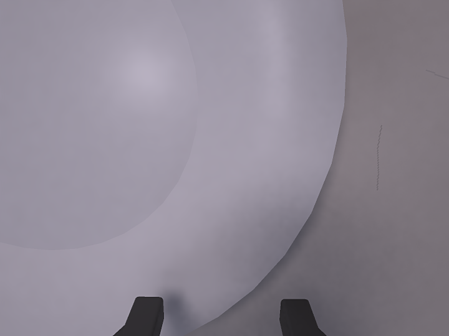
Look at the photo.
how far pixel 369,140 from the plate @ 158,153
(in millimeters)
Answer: Best guess: 84 millimeters.
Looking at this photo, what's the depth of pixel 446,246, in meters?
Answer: About 0.138 meters from the camera.
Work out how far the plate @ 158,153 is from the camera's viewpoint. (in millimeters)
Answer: That's 121 millimeters.
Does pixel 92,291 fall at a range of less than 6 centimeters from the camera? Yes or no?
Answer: No.
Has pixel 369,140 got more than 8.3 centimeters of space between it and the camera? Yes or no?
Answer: Yes.
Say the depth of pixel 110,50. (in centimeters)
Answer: Somewhere near 10.9 centimeters.
